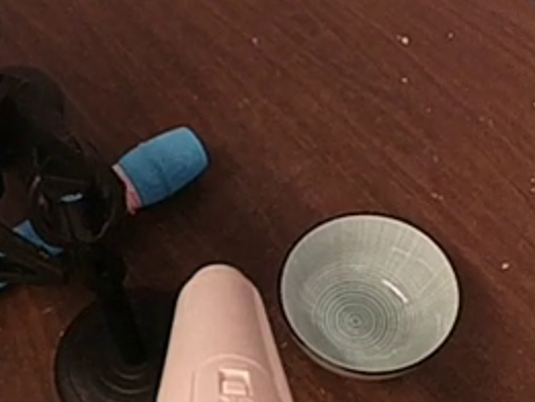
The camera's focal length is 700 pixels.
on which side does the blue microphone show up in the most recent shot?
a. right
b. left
b
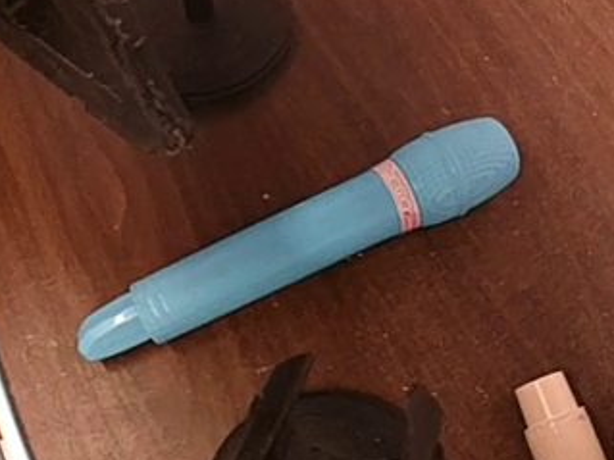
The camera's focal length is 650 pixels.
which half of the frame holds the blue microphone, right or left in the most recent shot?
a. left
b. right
b
